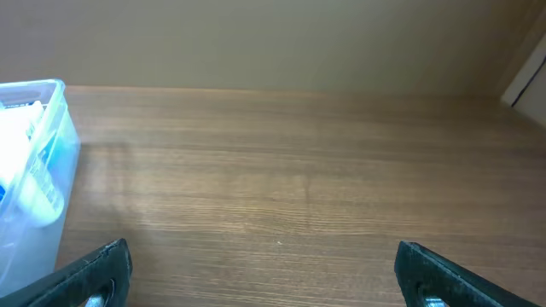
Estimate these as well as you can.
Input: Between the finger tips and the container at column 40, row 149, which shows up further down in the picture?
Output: In the picture, the finger tips appear further down.
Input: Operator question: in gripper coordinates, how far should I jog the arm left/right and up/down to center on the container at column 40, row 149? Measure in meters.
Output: Go 0.225m left and 0.037m down.
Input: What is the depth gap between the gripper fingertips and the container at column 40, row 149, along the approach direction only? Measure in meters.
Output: Roughly 0.170m ahead of the tips.
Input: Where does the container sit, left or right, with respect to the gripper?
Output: My answer: left.
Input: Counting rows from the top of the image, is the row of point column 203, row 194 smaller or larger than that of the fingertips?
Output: The row number is smaller for point column 203, row 194.
